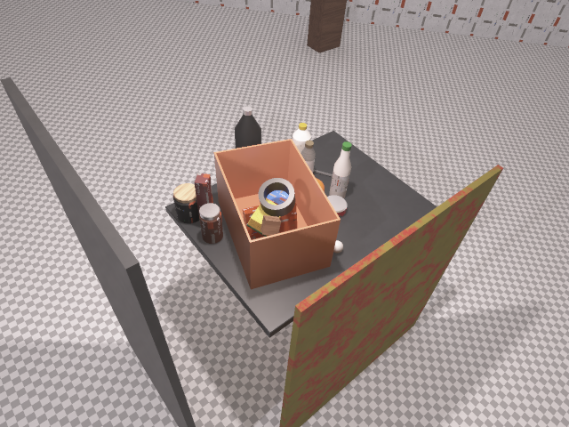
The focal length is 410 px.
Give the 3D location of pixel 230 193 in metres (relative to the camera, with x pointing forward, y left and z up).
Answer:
(1.186, 0.153, 0.057)

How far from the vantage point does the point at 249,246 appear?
1088 millimetres

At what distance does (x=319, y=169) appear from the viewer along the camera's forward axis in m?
1.615

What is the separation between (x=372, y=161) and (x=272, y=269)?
71.7 cm

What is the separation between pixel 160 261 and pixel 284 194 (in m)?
1.080

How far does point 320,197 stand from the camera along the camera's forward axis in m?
1.231

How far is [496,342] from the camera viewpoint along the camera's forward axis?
1.919 metres

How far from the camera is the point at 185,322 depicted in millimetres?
1929

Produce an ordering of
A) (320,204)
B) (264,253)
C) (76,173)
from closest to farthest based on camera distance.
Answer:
1. (76,173)
2. (264,253)
3. (320,204)

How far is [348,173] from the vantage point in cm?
141.7

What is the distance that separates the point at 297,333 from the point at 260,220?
394mm

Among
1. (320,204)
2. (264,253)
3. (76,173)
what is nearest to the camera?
(76,173)

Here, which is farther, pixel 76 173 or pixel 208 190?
pixel 208 190

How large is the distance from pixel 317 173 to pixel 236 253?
483mm

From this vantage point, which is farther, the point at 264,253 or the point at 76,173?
the point at 264,253

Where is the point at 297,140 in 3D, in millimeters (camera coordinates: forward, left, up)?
(1549, -48, 275)

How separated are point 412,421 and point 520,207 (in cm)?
159.5

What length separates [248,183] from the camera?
144.7 centimetres

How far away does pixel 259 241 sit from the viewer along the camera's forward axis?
1079 mm

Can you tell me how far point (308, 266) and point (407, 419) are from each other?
91.0cm

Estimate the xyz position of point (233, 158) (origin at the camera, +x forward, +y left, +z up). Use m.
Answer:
(1.345, 0.164, 0.176)

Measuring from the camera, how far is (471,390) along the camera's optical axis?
176.3 centimetres
